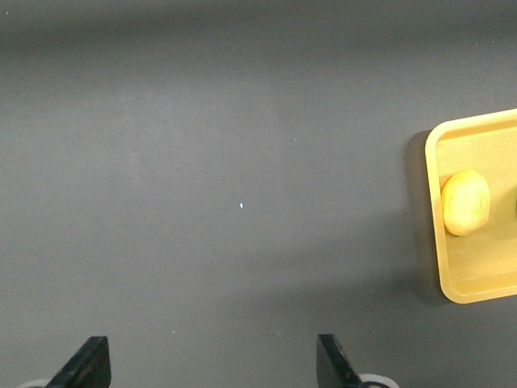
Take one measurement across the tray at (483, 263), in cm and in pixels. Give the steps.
Real size ≈ 26.2 cm
Edges: (476, 116), (476, 301)
Size in the image = 301 - 116 = 185 px
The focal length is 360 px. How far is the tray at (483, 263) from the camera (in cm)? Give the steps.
Depth = focal length * real size / size in the image = 360 * 26.2 / 185 = 51.0 cm
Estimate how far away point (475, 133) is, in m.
0.502
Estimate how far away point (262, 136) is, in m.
0.511
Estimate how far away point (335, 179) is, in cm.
51.8
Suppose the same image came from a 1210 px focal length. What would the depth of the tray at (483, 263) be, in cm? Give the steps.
Depth = focal length * real size / size in the image = 1210 * 26.2 / 185 = 171.4 cm
